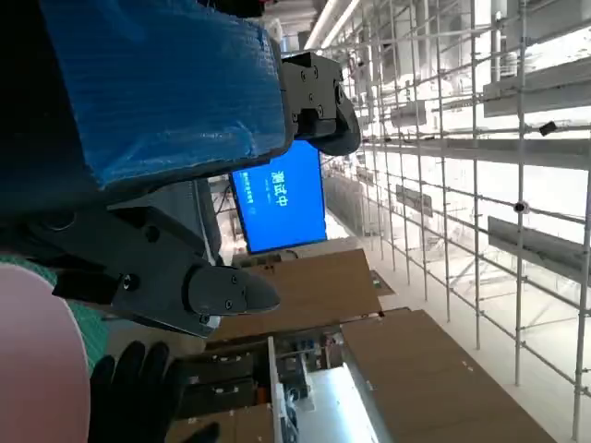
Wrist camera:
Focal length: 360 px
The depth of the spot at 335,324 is 3.34 m.
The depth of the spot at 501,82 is 2.63 m.
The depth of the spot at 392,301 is 3.90 m.
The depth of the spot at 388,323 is 3.17 m.
